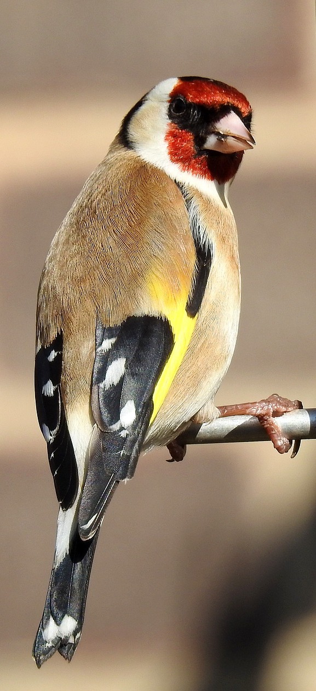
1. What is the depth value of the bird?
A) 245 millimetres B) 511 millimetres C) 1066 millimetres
A
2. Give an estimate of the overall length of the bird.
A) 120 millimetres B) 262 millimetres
A
